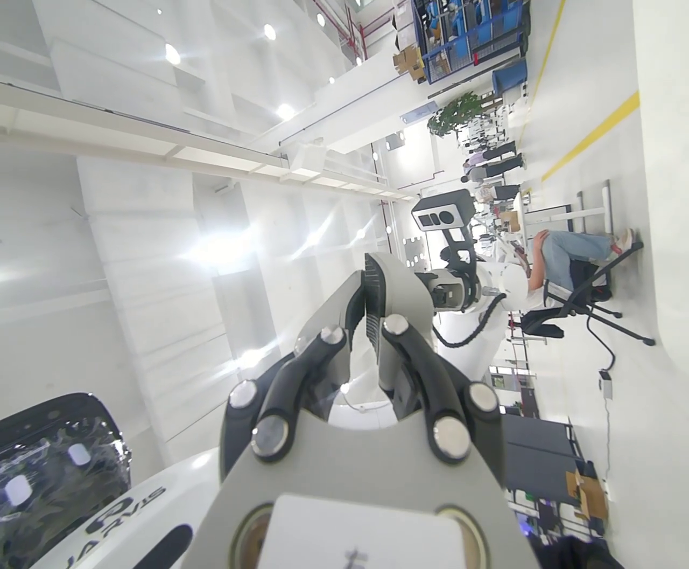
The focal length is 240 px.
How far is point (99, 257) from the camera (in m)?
3.438
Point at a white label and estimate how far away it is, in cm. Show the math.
Pixel: (309, 532)
Endpoints: (267, 531), (460, 531)
Size in the image = 460 - 267 = 193 px
True size: about 3.7 cm
Depth = focal length * true size / size in the image = 240 * 3.7 / 193 = 4.6 cm
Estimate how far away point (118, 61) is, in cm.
307.5
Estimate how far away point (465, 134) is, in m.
6.177
